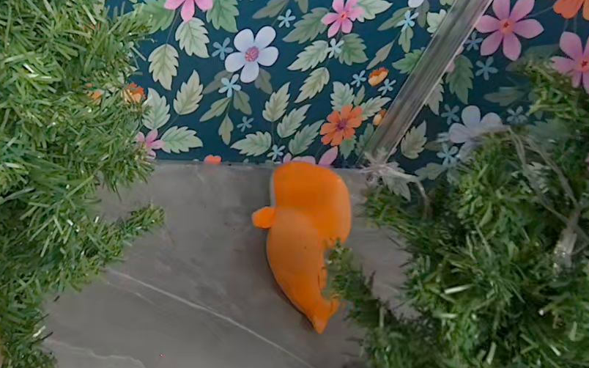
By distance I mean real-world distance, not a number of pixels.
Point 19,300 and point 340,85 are 65 cm apart.
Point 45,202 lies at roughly 26 cm from the camera.
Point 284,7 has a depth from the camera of 70 cm.
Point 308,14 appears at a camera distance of 73 cm.
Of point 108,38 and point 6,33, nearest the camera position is point 6,33.
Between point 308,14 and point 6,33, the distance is 55 cm.
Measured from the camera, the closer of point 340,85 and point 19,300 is point 19,300.
